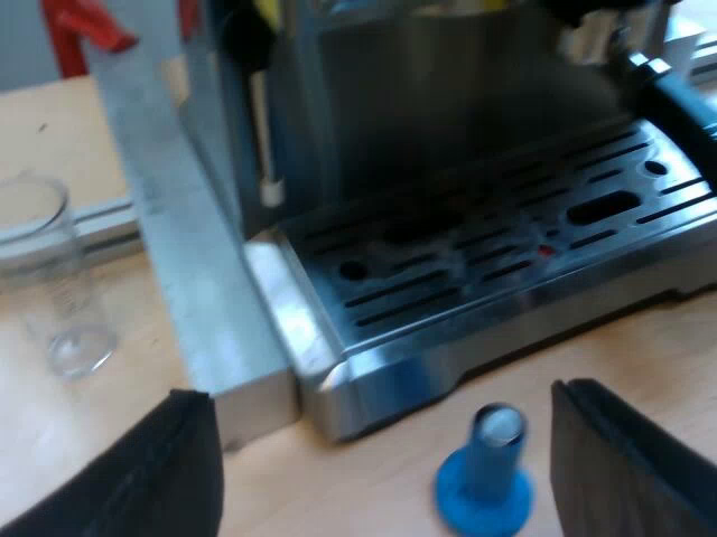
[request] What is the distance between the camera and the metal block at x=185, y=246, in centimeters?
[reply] 42.9 centimeters
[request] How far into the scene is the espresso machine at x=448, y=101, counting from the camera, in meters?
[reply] 0.431 meters
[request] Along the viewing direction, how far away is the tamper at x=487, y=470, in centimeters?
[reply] 31.9 centimeters
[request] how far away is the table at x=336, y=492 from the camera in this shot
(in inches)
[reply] 14.5 inches
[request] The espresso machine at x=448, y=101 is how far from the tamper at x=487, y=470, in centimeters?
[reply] 23.2 centimeters
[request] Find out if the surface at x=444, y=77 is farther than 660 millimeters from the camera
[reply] no
